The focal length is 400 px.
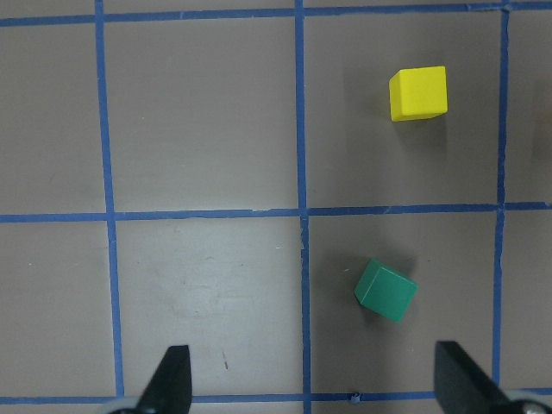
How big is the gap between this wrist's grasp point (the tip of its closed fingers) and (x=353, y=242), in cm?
34.6

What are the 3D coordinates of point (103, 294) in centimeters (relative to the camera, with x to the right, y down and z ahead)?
(-22.1, 10.9, 50.6)

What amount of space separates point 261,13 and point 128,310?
40.2 centimetres

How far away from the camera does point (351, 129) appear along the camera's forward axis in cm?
48.5

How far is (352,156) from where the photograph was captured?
488 millimetres

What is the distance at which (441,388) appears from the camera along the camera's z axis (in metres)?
0.14

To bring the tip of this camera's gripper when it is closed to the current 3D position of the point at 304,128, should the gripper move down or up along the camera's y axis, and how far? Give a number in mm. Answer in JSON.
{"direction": "up", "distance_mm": 154}

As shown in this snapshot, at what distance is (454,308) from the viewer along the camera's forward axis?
0.50m

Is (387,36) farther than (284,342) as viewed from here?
No

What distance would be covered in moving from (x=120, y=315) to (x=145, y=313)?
0.106 ft

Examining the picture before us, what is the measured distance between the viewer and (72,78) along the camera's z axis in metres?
0.49

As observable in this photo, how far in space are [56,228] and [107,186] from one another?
3.34 inches

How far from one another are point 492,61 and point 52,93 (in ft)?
1.75

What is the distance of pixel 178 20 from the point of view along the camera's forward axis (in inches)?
18.84

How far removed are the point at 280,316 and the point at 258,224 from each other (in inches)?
4.74

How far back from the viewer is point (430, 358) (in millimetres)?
506

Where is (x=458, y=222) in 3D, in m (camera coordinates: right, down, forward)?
(0.222, 0.018, 0.492)

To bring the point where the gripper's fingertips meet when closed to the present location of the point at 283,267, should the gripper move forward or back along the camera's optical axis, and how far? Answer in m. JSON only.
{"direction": "forward", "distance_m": 0.340}

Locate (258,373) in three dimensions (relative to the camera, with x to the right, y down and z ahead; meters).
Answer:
(-0.025, 0.210, 0.511)

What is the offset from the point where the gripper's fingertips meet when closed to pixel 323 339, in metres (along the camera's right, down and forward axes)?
(0.044, 0.108, 0.346)

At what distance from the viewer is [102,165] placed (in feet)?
1.62

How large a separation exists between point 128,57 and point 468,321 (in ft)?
1.74

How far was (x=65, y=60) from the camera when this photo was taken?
19.06 inches
